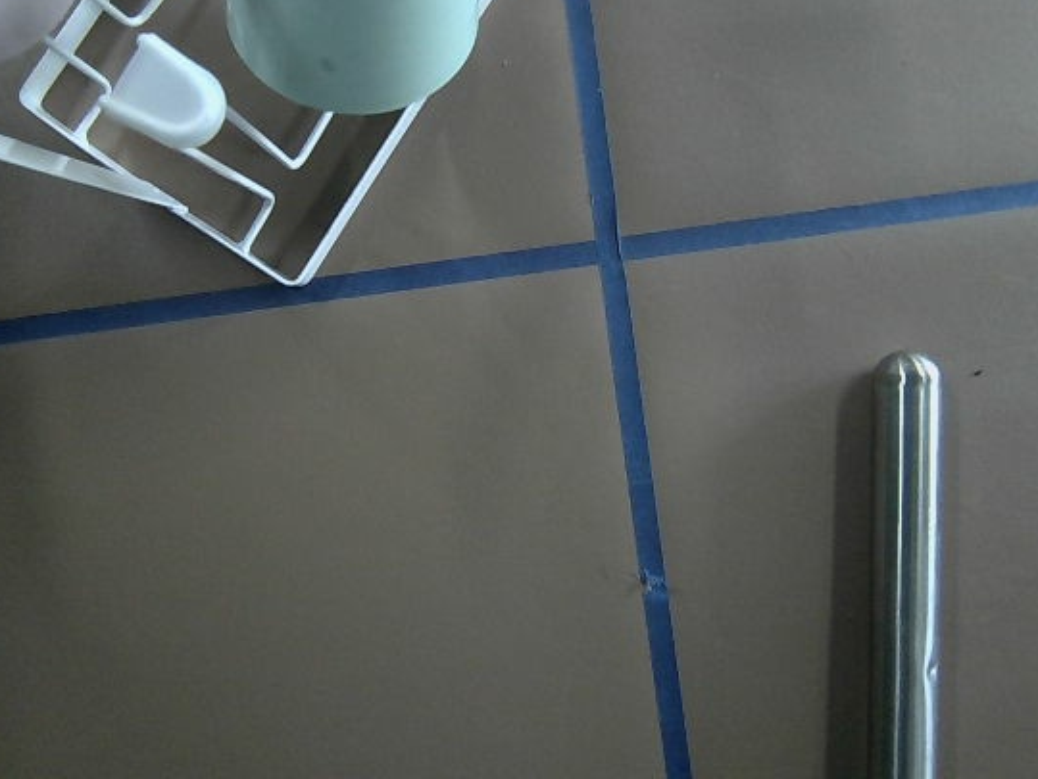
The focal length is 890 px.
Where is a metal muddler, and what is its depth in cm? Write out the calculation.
Location: (906, 376)
Edge pixels: (873, 565), (940, 566)
Size in pixels = √((940 - 873)² + (566 - 565)²) = 67 px
Actual size ≈ 2.5 cm
Depth = focal length · actual size / size in pixels = 890 · 2.5 / 67 = 33.2 cm
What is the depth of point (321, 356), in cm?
35.5
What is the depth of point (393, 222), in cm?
35.3
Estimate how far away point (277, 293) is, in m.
0.355
